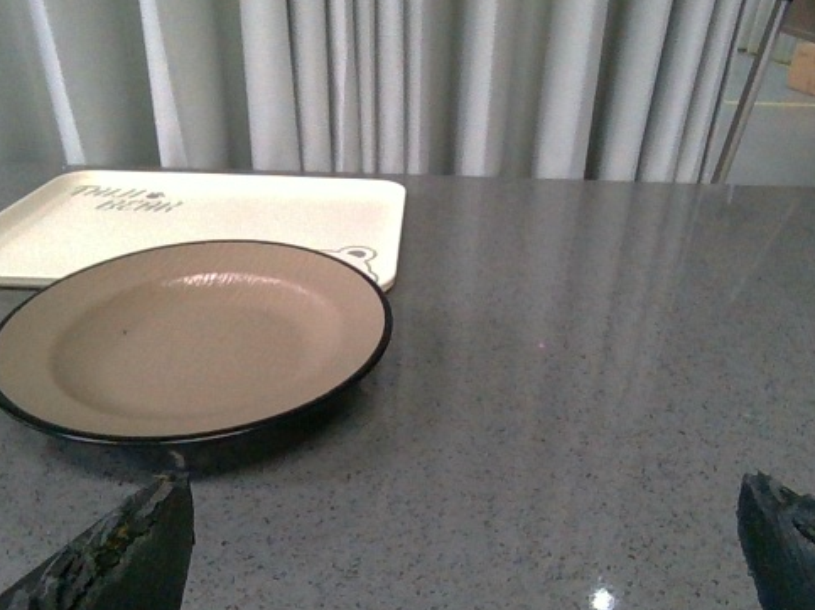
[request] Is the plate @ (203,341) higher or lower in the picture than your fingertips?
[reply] higher
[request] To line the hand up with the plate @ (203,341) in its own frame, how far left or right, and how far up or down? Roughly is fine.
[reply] left 13 centimeters, down 14 centimeters
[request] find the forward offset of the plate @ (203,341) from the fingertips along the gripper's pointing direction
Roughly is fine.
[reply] 29 centimeters
